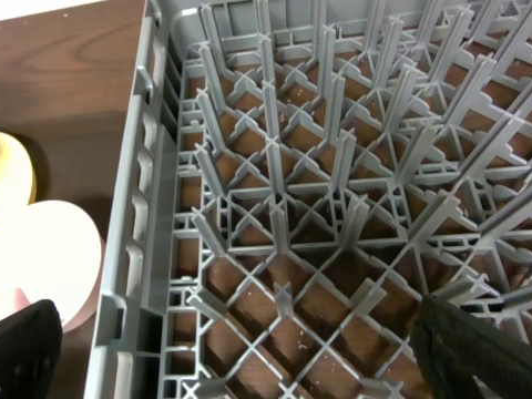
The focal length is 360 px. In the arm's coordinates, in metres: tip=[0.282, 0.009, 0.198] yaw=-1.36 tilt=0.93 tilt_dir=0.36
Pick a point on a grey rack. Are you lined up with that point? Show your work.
Grey rack: pixel (429, 177)
Where the gripper would land if it went straight down: (280, 368)
Error right in the image: about 0.136 m
Error up in the image: about 0.149 m
Image right, in the arm's axes = (cos(yaw), sin(yaw)) = (cos(-1.36), sin(-1.36)) = (0.209, -0.978)
Image up, in the arm's axes = (-sin(yaw), cos(yaw)) = (0.978, 0.209)
Move = error right * image right + error up * image up = 0.136 * (0.209, -0.978) + 0.149 * (0.978, 0.209) = (0.174, -0.102) m
New position = tip + move = (0.282, 0.009) + (0.174, -0.102) = (0.456, -0.093) m
Length of the move = sqrt(0.174^2 + (-0.102)^2) = 0.202 m
Lined up (within 0.02 m)? 0.202 >= 0.02, so no
